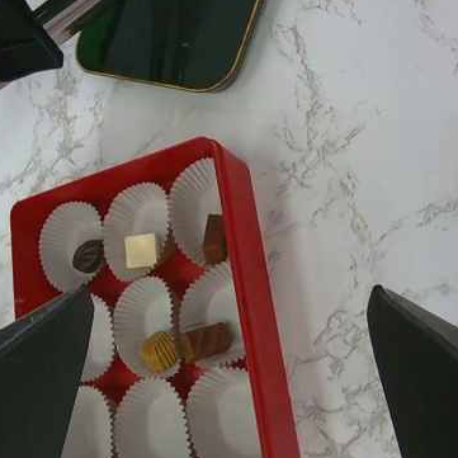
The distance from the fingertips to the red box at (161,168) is 264 mm.
